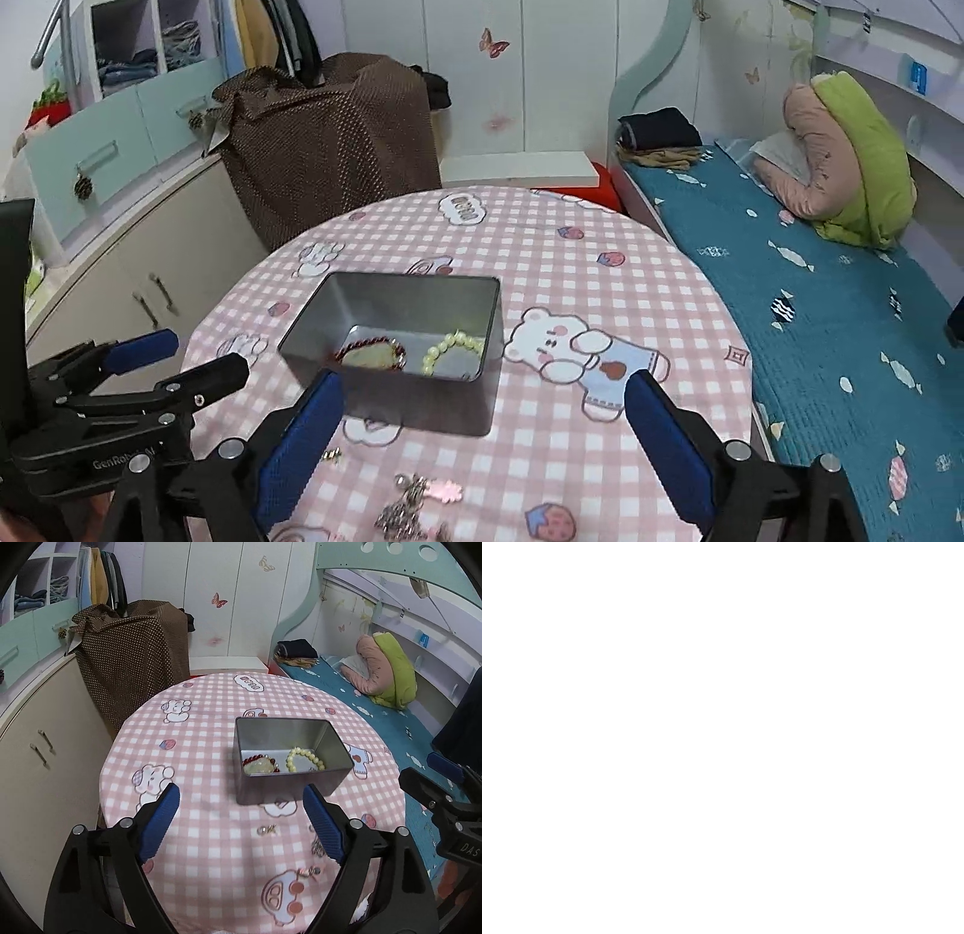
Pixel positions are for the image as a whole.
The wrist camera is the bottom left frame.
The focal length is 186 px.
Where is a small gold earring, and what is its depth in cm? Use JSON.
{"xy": [266, 830], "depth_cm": 19.9}
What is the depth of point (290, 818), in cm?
21.2
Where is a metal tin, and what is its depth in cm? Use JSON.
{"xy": [325, 780], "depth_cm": 20.4}
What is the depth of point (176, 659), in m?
0.85
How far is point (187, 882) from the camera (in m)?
0.14
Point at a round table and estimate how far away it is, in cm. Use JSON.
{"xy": [196, 753], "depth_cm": 27.6}
